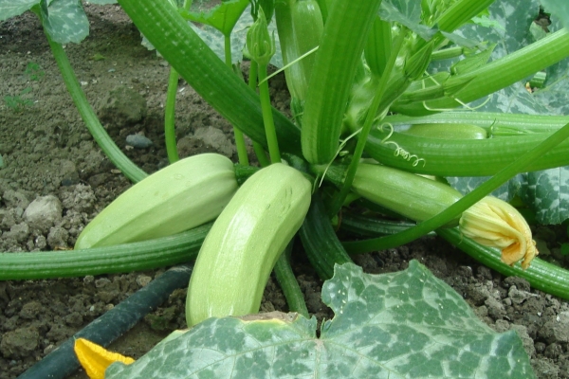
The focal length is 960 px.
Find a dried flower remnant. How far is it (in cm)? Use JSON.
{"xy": [500, 230], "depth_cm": 86.0}
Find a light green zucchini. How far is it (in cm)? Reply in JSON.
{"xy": [164, 203], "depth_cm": 92.7}
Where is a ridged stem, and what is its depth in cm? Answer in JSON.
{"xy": [93, 117], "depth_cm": 106.1}
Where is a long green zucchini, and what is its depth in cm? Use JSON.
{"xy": [247, 244], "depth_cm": 82.6}
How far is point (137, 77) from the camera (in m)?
1.294
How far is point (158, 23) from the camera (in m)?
0.840
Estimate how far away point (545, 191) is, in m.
1.015
